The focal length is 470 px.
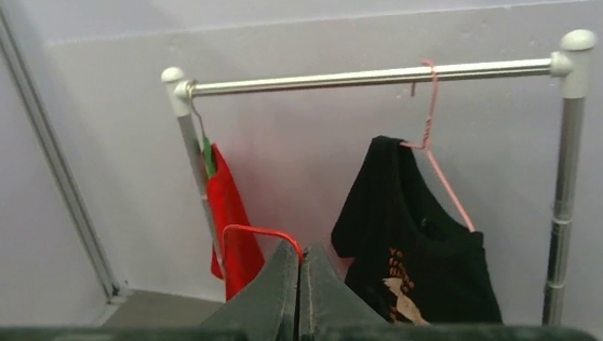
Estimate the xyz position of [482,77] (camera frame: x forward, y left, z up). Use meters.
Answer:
(0.487, -0.188, 0.097)

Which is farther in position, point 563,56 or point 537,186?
point 537,186

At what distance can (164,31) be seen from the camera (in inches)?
32.26

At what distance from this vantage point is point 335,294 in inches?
3.75

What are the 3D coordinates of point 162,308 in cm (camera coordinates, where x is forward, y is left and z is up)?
(106.6, 32.0, -31.8)

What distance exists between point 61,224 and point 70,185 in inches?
3.69

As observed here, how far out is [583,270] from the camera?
0.75 m

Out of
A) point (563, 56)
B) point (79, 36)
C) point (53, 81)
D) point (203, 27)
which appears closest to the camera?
point (563, 56)

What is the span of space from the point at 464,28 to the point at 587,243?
397mm

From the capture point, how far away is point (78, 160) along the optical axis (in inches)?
40.38

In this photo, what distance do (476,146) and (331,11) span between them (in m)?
0.30

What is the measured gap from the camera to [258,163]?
2.894 feet

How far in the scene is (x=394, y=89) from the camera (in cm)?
73.3

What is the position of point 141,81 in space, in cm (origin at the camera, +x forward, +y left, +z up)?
(88.1, 29.8, 16.5)

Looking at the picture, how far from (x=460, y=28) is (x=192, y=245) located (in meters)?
0.69

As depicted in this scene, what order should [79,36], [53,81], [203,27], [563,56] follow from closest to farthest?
1. [563,56]
2. [203,27]
3. [79,36]
4. [53,81]

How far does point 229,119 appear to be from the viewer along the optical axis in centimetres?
86.0

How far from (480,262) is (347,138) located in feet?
1.23

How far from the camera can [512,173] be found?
2.375 feet

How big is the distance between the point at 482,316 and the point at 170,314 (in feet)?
2.52

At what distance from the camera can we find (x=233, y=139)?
87.7 cm

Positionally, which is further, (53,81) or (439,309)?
(53,81)

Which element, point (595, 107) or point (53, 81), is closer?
point (595, 107)
